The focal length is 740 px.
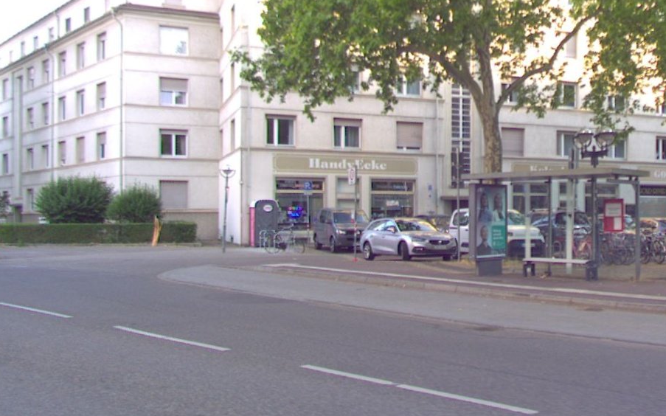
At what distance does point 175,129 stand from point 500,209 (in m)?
31.5

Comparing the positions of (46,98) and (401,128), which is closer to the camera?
(401,128)

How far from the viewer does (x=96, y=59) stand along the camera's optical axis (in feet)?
163

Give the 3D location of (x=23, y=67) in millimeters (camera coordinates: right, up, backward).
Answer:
(-23407, 10580, -62241)

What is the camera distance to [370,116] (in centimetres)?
4008

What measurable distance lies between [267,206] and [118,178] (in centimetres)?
1296

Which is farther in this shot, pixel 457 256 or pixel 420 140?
pixel 420 140

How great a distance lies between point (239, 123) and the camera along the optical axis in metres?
38.8

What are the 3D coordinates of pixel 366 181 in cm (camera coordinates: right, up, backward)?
(187, 140, -3994)

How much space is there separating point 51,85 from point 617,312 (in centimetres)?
5129

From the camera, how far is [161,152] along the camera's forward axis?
163 ft

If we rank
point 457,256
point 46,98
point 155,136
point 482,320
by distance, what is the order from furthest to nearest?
point 46,98
point 155,136
point 457,256
point 482,320

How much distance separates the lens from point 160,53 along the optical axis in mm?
46621

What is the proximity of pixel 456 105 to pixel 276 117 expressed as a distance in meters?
10.3

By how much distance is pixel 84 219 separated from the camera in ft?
138

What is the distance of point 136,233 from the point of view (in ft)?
126

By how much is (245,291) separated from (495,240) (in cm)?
611

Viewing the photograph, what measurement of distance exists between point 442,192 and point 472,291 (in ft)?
84.9

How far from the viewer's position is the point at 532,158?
1681 inches

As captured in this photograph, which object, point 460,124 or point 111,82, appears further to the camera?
point 111,82

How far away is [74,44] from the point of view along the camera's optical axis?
52.9 m

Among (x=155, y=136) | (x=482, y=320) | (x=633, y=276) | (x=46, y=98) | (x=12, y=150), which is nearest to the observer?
(x=482, y=320)

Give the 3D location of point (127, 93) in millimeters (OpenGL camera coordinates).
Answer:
(-11651, 6516, -45854)
